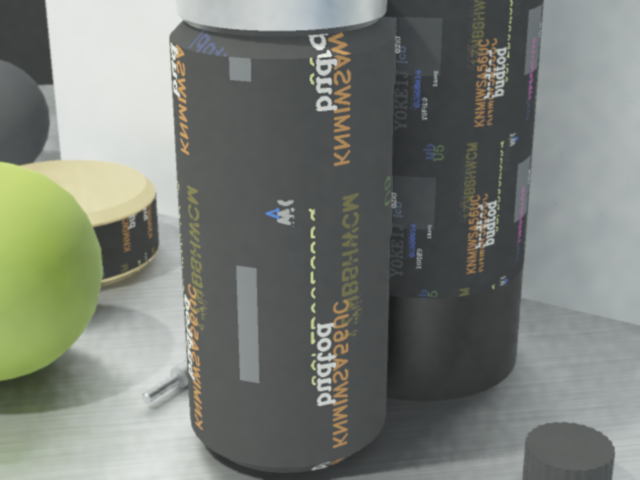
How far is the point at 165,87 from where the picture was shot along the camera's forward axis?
525mm

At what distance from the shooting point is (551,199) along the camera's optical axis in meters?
0.44

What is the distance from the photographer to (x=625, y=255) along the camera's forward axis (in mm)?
430

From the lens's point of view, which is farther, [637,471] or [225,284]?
[637,471]

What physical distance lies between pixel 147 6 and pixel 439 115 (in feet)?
0.72

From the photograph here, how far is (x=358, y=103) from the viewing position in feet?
0.98

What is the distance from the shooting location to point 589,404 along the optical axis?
1.249 ft

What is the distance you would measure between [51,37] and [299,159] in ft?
0.98

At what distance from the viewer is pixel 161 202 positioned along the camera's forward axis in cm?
55.1

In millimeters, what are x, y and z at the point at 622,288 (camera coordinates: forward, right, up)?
(436, 121, -19)

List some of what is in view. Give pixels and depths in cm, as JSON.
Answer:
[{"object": "cap", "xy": [567, 453], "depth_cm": 32.7}]

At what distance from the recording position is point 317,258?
12.20 inches

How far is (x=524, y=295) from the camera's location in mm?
460

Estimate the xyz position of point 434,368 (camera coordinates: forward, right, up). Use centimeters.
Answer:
(37.8, 4.0, -4.5)

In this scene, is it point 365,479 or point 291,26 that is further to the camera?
point 365,479

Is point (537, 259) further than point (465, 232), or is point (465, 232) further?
point (537, 259)

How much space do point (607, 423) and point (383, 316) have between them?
3.62 inches

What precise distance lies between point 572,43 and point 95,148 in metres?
0.26
